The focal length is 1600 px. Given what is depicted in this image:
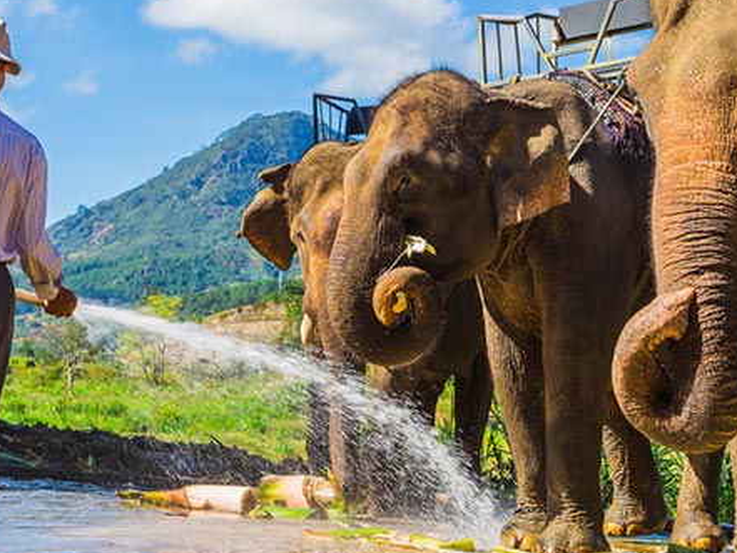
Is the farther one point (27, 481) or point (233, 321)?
point (233, 321)

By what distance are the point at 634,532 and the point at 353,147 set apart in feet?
10.6

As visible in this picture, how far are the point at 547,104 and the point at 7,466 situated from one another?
8431 millimetres

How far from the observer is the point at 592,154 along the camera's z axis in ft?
29.1

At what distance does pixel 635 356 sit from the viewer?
16.8 ft

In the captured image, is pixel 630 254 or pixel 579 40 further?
pixel 579 40

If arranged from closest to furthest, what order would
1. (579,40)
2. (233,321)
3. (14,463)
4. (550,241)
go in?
(550,241)
(579,40)
(14,463)
(233,321)

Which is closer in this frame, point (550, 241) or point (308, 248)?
point (550, 241)

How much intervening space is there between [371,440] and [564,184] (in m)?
3.23

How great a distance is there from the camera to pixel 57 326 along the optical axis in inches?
2144

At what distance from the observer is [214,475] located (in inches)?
666

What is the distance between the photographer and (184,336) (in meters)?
9.39

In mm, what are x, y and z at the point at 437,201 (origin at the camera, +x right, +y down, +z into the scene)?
(362, -397, 8429)

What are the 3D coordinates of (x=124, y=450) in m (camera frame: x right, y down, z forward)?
(-2.64, 1.88, 17.35)

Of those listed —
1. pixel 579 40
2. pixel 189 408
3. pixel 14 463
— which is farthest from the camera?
pixel 189 408

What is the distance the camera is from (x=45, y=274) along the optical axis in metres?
6.01

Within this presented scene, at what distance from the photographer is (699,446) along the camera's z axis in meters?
5.09

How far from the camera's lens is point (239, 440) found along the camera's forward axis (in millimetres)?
29652

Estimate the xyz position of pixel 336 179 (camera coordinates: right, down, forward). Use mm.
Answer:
(-215, -657, 10820)

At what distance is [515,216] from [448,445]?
12.7 feet

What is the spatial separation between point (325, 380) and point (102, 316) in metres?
4.07

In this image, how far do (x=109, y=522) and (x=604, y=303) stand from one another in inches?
127

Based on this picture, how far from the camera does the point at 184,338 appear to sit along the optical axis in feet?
31.1
